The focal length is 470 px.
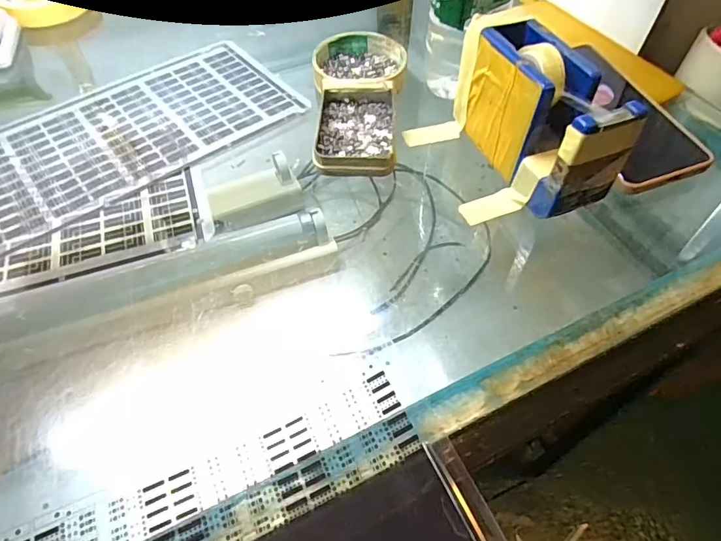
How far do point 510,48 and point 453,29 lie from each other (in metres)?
0.072

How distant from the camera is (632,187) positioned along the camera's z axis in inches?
12.86

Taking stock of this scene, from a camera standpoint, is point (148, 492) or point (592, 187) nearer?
point (148, 492)

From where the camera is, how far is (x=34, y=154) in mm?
368

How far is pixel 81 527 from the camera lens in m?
0.213

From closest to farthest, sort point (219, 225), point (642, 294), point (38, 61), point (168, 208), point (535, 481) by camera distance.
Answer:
1. point (642, 294)
2. point (168, 208)
3. point (219, 225)
4. point (38, 61)
5. point (535, 481)

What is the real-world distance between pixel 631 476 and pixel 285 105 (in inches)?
39.52

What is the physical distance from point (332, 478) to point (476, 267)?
336 mm

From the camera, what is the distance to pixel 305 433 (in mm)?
233

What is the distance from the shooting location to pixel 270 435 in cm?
23.5

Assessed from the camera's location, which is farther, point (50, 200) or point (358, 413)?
point (50, 200)

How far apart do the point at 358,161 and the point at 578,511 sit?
89.5 cm

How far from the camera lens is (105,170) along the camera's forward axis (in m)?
0.355

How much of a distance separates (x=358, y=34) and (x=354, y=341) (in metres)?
0.290

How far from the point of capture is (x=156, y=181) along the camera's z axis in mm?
349

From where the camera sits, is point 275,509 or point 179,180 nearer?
point 275,509

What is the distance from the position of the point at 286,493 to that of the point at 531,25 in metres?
0.330

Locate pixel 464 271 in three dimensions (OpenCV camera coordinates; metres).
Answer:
(0.112, 0.001, 0.504)

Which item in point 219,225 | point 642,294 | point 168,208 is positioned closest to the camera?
point 642,294

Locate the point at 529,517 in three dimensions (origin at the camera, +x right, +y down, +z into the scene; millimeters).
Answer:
(325, 474, 895)

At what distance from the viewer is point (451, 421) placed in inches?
9.65

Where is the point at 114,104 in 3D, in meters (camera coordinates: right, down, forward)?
(-0.211, -0.143, 0.405)

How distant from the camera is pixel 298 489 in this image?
8.69 inches
